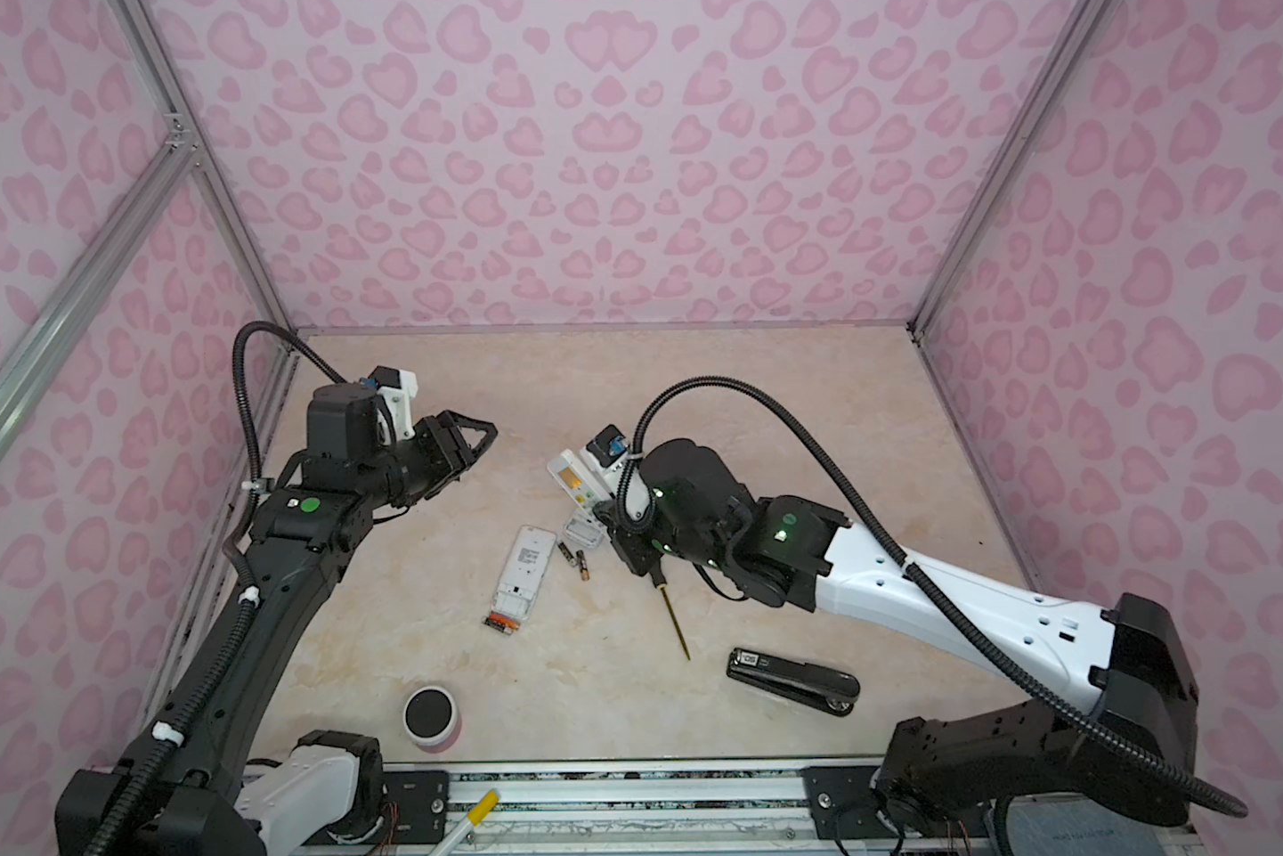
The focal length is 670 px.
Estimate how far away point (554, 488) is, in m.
0.783
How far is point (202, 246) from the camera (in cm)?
100.8
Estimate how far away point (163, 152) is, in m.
0.897
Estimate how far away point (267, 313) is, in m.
1.185
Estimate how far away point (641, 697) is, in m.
0.829
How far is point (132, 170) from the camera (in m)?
0.850
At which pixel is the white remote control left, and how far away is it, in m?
(529, 558), 0.927 m
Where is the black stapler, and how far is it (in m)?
(832, 691), 0.794 m
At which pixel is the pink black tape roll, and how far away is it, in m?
(431, 717), 0.766 m
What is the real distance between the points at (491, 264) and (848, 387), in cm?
65.6
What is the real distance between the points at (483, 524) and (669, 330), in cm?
50.2
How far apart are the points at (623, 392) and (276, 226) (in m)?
0.633
